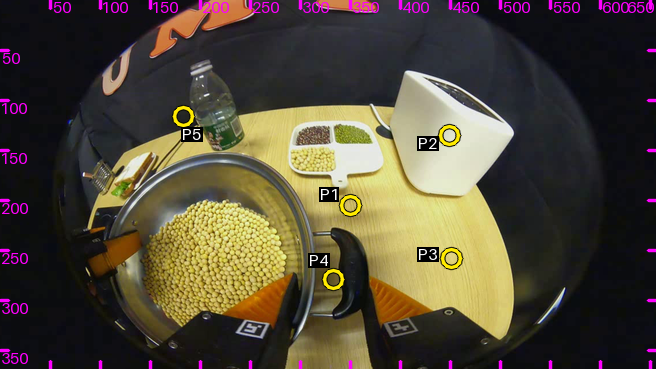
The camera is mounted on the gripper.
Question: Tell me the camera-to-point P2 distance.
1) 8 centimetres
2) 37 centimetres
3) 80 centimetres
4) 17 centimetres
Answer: 4) 17 centimetres

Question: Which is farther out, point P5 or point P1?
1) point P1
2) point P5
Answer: 2) point P5

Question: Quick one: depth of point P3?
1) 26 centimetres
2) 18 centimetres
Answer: 2) 18 centimetres

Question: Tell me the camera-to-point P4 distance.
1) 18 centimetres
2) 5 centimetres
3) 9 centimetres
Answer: 1) 18 centimetres

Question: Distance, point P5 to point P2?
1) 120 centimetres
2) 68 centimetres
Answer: 2) 68 centimetres

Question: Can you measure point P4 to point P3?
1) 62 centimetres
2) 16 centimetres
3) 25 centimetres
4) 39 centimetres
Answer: 2) 16 centimetres

